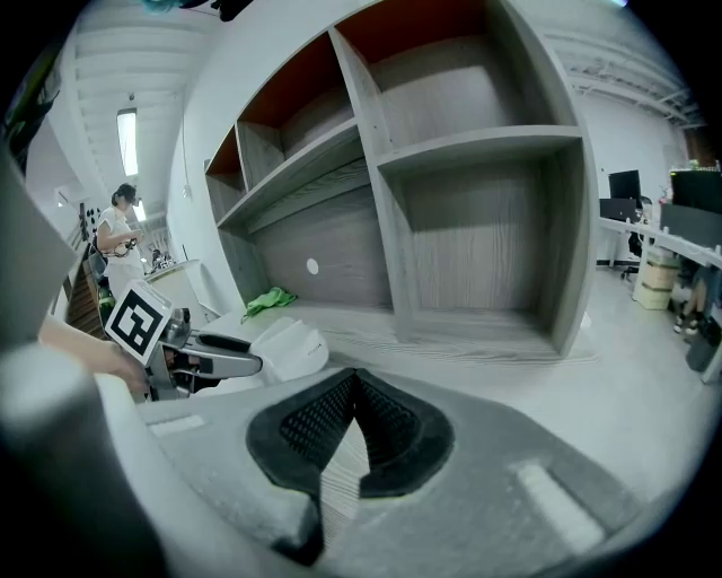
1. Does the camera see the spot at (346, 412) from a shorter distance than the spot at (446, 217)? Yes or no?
yes
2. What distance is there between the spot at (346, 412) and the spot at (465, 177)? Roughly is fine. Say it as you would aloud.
fourteen inches
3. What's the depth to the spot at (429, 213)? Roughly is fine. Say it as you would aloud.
eleven inches
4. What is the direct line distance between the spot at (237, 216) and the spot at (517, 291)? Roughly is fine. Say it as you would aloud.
twenty-nine inches
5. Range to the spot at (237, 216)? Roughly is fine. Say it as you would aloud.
eighteen inches
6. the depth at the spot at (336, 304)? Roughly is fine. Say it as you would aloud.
nineteen inches
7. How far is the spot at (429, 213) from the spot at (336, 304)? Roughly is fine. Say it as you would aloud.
thirteen inches
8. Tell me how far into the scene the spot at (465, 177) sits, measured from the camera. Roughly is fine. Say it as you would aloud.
nine inches
